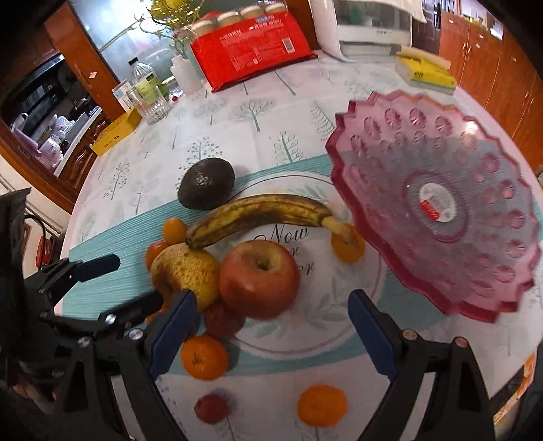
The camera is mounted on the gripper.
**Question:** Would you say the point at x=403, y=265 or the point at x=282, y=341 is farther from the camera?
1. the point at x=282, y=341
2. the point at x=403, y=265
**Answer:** 1

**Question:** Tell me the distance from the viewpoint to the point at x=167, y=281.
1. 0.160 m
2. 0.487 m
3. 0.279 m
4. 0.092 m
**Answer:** 1

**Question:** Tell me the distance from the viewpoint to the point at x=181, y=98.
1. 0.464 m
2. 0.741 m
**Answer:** 1

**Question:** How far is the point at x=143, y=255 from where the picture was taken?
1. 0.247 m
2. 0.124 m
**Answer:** 1

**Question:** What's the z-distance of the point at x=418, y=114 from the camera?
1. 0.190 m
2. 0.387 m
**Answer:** 1

